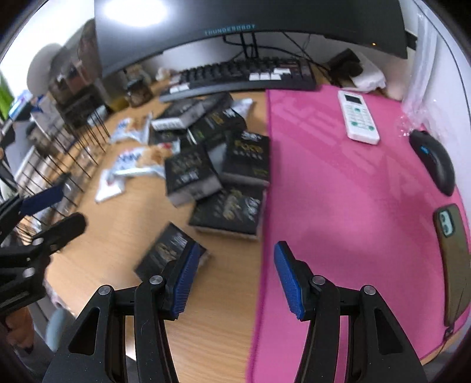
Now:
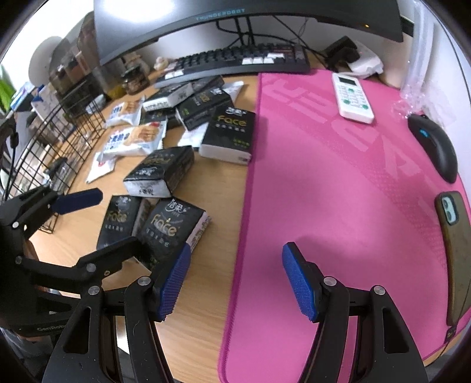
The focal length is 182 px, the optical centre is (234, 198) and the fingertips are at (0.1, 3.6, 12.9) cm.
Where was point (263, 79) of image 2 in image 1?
[271, 97]
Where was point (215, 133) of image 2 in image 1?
[234, 162]
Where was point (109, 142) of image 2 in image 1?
[119, 161]
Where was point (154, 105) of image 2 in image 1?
[165, 124]
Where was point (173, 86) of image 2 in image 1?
[182, 104]
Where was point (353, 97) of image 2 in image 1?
[360, 118]
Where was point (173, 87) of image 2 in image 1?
[183, 105]
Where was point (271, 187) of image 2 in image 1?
[289, 214]
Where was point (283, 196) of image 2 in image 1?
[301, 222]
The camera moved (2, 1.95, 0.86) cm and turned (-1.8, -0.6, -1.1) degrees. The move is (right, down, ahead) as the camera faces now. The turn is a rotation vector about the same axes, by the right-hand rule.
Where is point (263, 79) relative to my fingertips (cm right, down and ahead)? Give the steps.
Match in image 1: (271, 97)
Lens distortion: noticeable, but triangulation still works here
Without the rotation = (271, 97) rotated by (1.8, 0.6, 1.1) degrees = (276, 90)
Parallax in x = 276 - 263 = 13 px
Pixels from centre = 276 - 234 = 42 px
Depth = (focal length * move right - pixels from centre * move ahead) / parallax = (182 * 2 - 42 * 0.86) / 13 = (364 - 36.12) / 13 = 327.88 / 13 = 25.2 cm
Right of the camera: about 4.6 cm
Down from the camera: about -19.5 cm
Offset = (right, down, depth) - fingertips = (4.6, -19.5, 25.2) - (0.1, 3.6, 12.9) = (4.5, -23.1, 12.3) cm
Between the fingers? no
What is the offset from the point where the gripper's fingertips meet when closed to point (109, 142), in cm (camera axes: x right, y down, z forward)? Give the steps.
Match in image 1: (119, 161)
Lens distortion: too large to triangulate
Depth: about 20.4 cm
Right of the camera: about -17.6 cm
Down from the camera: about -7.9 cm
Offset = (right, down, depth) - fingertips = (-17.6, -7.9, 20.4) - (0.1, 3.6, 12.9) = (-17.7, -11.5, 7.5) cm
Between the fingers? no
